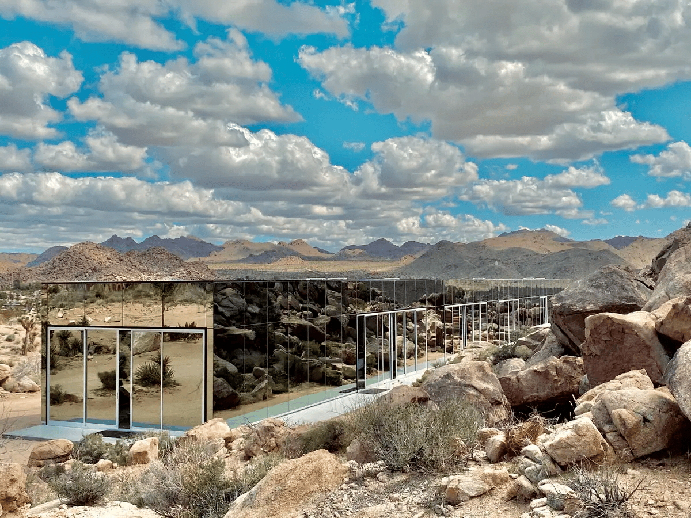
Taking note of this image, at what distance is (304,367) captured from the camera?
18.0 metres

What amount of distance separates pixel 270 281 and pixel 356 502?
10190mm

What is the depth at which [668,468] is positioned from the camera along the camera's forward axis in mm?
5957

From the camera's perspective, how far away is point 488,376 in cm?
1255

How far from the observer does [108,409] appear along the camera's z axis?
1580 cm

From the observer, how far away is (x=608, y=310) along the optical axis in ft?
52.8

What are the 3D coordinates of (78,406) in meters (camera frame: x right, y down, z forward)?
(-7.06, 3.89, 16.30)

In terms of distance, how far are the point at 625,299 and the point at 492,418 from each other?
7.07m

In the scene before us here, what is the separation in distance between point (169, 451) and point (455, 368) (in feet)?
19.3

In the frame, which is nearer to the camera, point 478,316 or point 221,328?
point 221,328

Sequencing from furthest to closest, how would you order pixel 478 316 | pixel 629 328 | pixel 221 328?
pixel 478 316, pixel 221 328, pixel 629 328

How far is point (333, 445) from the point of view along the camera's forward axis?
10930 millimetres

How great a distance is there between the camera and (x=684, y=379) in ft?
20.4

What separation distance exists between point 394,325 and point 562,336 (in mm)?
7759

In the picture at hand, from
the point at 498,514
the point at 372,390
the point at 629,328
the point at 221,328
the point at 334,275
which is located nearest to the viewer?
the point at 498,514

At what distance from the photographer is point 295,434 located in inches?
442

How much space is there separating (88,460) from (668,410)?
1112 centimetres

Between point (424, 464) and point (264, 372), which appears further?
point (264, 372)

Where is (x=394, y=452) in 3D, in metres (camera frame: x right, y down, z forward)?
(0.59, 2.31, 7.38)

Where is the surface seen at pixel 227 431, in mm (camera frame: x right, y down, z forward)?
(-2566, 3739, 13367)

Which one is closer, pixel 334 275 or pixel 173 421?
pixel 173 421

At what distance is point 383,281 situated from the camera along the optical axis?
2294cm

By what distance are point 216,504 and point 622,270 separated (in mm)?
13399
